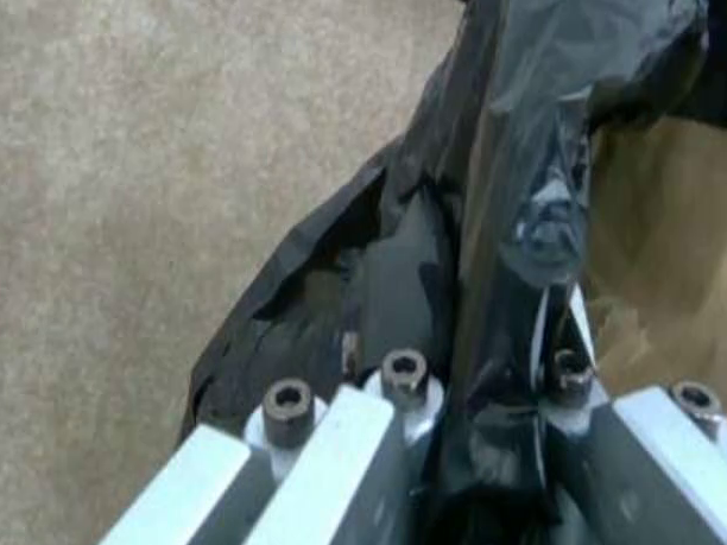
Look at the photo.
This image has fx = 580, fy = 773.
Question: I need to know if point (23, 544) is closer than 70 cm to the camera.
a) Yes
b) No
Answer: a

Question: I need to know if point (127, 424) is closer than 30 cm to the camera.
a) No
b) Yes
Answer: a

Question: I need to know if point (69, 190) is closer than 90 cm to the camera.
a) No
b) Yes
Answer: b

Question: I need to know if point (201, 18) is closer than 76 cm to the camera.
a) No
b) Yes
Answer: b

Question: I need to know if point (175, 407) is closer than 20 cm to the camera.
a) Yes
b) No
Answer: b

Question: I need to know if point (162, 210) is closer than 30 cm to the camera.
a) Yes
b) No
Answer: b

